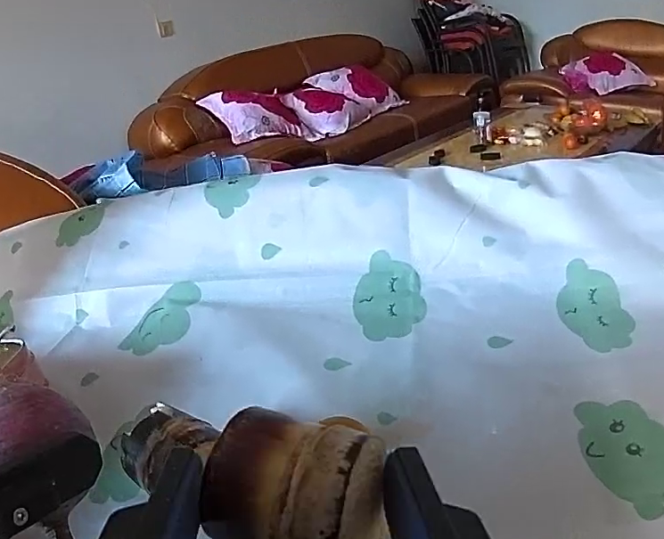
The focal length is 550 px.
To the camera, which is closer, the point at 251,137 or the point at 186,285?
the point at 186,285

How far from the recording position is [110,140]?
2.572 meters

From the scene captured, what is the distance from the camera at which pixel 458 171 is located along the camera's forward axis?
0.359 metres

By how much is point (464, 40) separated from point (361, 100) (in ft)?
4.323

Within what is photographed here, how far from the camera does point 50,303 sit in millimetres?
380

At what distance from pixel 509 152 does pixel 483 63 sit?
228.6cm

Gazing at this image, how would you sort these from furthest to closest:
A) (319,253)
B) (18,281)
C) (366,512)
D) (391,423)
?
(18,281) → (319,253) → (391,423) → (366,512)

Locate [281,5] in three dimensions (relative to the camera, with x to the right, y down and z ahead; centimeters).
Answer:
(-29.6, -170.0, 321.3)

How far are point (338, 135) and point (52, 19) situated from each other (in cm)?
153.6

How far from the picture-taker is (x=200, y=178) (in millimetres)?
1603

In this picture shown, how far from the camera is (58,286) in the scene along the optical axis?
1.267ft

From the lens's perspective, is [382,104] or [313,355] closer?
[313,355]

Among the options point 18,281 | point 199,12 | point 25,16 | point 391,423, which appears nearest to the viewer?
point 391,423

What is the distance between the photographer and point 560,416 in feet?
0.704

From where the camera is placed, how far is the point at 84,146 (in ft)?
8.121

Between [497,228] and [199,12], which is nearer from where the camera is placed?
[497,228]

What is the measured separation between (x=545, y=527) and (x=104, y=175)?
1.465 m

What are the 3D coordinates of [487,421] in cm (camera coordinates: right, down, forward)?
(6.8, 6.4, 22.1)

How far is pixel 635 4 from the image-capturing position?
3143mm

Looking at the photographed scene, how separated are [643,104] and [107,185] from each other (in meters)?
2.665

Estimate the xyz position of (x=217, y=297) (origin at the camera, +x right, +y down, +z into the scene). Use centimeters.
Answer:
(-7.4, 1.8, 35.1)

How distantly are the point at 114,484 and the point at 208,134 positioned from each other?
240.7cm

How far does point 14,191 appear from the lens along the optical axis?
120.2cm
